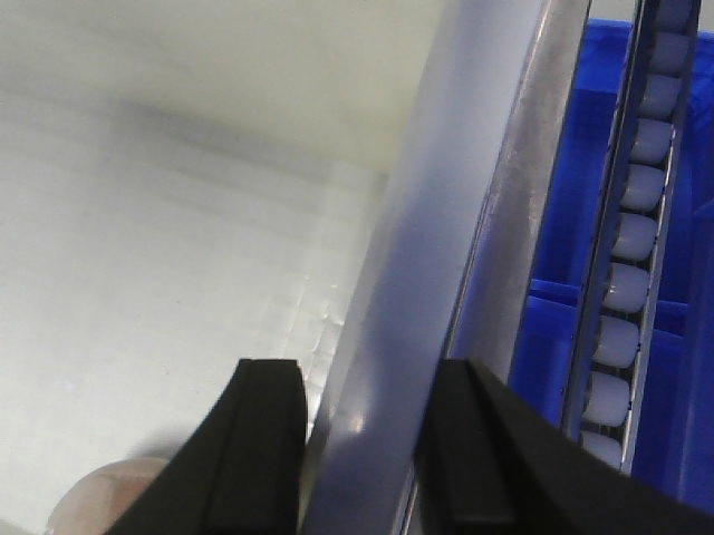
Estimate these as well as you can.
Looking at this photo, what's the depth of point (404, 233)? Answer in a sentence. From where the picture was taken, point (404, 233) is about 11.2 centimetres away.
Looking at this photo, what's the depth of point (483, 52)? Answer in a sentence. From where the picture was taken, point (483, 52) is about 11.9 centimetres away.
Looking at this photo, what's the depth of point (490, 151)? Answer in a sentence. From where the picture was taken, point (490, 151) is about 11.5 centimetres away.
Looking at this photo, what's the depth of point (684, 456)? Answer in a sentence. From where the picture was taken, point (684, 456) is about 30.0 centimetres away.
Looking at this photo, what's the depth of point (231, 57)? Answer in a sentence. From where the picture was taken, point (231, 57) is about 23.7 centimetres away.
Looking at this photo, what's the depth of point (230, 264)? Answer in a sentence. From where the picture was taken, point (230, 264) is about 32.3 centimetres away.
